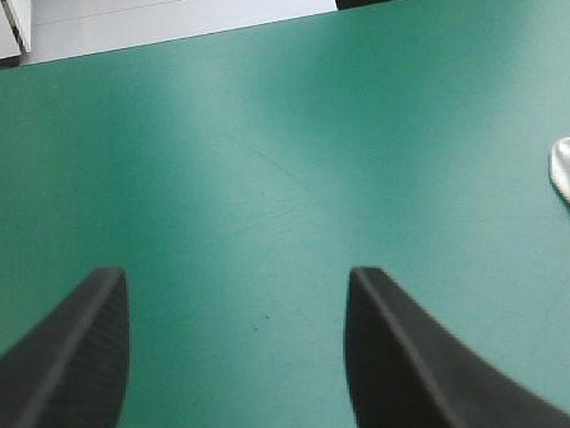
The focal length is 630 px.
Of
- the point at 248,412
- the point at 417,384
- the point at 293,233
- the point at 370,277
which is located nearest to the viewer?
the point at 417,384

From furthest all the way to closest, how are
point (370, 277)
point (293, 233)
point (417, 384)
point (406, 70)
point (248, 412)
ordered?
point (406, 70), point (293, 233), point (248, 412), point (370, 277), point (417, 384)

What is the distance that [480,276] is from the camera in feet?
1.628

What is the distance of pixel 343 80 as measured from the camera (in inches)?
26.64

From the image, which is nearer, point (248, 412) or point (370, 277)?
point (370, 277)

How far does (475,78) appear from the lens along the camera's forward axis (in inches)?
26.05

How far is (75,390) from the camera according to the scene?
88 mm

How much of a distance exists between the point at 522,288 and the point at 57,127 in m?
0.477

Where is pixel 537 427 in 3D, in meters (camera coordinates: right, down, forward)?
(0.027, 0.023, 0.074)

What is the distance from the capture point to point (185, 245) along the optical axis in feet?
1.759

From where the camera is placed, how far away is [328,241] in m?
0.528

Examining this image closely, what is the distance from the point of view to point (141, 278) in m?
0.516

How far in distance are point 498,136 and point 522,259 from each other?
0.468 ft

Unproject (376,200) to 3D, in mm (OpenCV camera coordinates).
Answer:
(79, -13, 556)

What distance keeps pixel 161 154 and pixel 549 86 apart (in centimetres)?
39.0

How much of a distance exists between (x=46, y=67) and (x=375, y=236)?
1.546ft

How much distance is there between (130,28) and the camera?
2352 mm

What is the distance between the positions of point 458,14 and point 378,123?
0.223 metres

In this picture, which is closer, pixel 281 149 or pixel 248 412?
pixel 248 412

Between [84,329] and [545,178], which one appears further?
[545,178]

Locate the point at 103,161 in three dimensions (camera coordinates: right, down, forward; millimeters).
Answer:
(-182, -52, 617)

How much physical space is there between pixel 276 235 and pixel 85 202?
0.187m

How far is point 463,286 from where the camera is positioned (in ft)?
1.611
